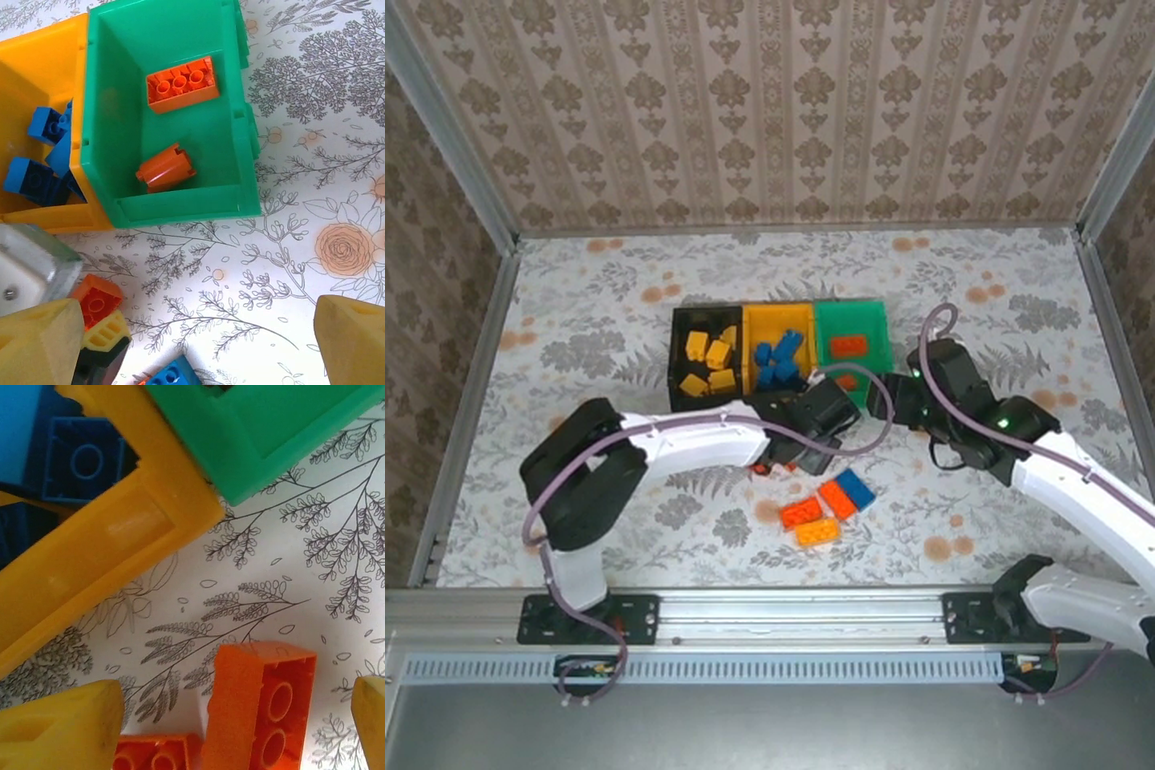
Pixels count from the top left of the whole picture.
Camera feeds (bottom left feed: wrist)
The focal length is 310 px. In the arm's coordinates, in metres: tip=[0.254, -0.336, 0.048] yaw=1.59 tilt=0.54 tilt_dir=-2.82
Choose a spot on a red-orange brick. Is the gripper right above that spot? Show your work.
Red-orange brick: at (264, 699)
Going straight down, the gripper lands at: (238, 690)
Gap right in the image ≈ 0.008 m
Gap up in the image ≈ -0.004 m
Image right, in the arm's axes = (cos(yaw), sin(yaw)) = (cos(1.59), sin(1.59)) = (-0.019, 1.000)
Image up, in the arm's axes = (-sin(yaw), cos(yaw)) = (-1.000, -0.019)
Move = gap right × image right + gap up × image up = 0.008 × (-0.019, 1.000) + (-0.004) × (-1.000, -0.019) = (0.004, 0.008) m
Goal = tip + move = (0.254, -0.336) + (0.004, 0.008) = (0.258, -0.328) m
Distance to move = √(0.004² + 0.008²) = 0.009 m
Lined up (within 0.02 m)? 0.009 < 0.02, so yes
